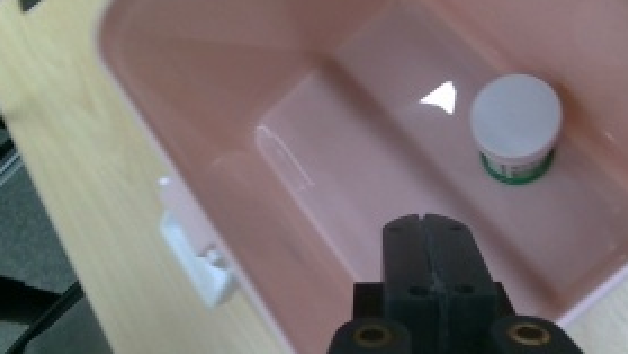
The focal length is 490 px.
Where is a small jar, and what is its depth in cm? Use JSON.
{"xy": [514, 129], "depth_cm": 21.9}
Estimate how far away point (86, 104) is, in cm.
37.7
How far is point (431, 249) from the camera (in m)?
0.102
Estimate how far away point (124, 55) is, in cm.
22.6
